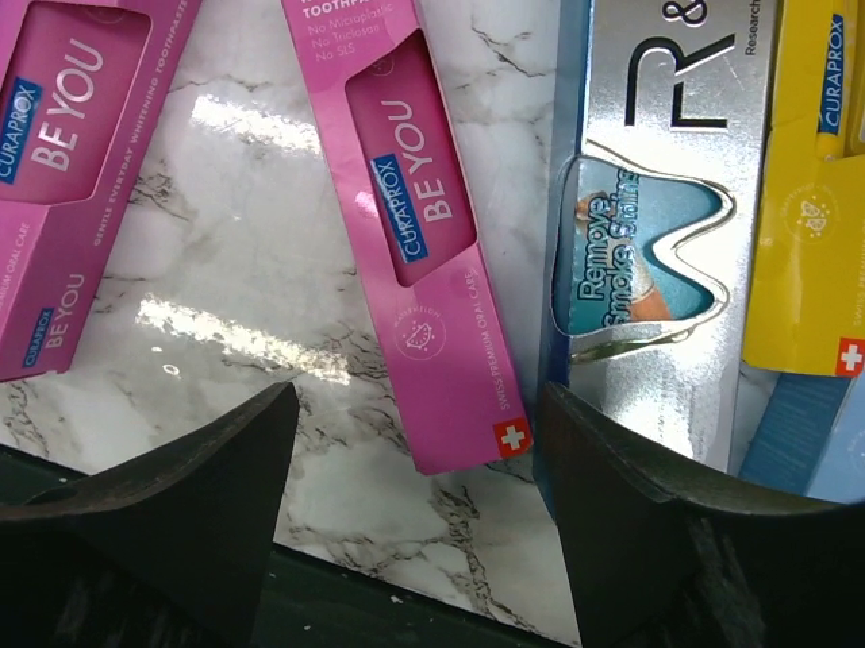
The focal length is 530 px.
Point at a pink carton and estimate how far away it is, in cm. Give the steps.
Location: (385, 134)
Edge pixels: (351, 241), (471, 207)
Apparent size = √((471 - 351)² + (241 - 207)²) = 125 px
Actual size ≈ 3.5 cm
Distance from the camera = focal length × actual size / apparent size = 530 × 3.5 / 125 = 14.8 cm
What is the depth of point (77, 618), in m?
0.063
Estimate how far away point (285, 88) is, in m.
0.183
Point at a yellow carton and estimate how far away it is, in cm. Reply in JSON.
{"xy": [806, 316], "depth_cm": 14.0}
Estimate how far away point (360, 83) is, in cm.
15.0
